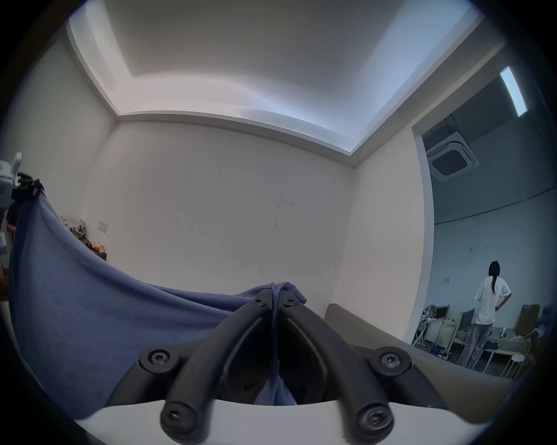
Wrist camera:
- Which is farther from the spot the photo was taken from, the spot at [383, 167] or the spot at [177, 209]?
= spot at [177, 209]
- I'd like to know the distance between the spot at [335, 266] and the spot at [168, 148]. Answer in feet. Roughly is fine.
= 7
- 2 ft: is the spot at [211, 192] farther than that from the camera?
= yes
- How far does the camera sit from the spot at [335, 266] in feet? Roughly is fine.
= 5
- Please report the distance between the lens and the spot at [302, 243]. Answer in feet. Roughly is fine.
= 5
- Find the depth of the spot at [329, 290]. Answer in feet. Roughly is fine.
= 4
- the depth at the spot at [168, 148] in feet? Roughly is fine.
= 4
